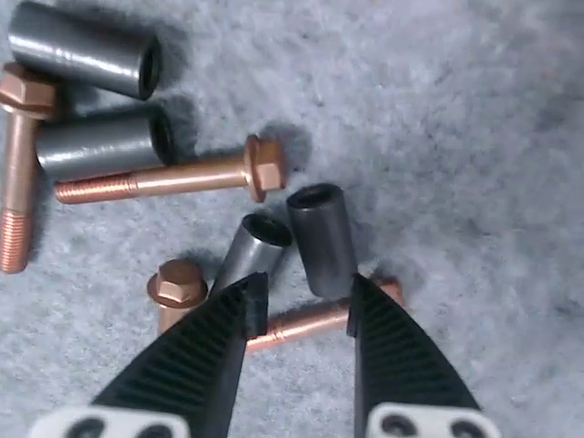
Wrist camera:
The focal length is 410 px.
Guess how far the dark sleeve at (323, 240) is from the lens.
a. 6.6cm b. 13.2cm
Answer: b
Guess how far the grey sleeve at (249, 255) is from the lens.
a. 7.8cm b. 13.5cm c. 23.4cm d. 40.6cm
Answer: b
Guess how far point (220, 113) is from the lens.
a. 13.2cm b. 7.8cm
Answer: a
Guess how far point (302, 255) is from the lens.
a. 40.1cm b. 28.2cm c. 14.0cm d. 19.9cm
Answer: c
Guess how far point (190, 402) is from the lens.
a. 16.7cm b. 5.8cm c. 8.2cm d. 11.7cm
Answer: c
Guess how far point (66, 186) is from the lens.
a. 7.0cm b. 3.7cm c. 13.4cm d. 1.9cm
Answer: c
